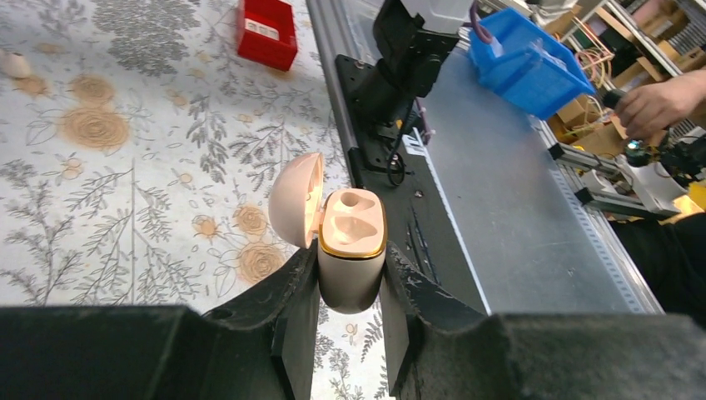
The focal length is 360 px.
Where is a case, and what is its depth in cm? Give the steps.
Pixel: (349, 225)
Edge pixels: (290, 163), (378, 287)
Size in the image = √((378 - 290)² + (287 - 163)²) = 152 px
True size ≈ 5.0 cm
Depth = focal length × true size / size in the image = 360 × 5.0 / 152 = 11.8 cm
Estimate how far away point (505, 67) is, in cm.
70.1
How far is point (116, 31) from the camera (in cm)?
34.5
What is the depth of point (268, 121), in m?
0.384
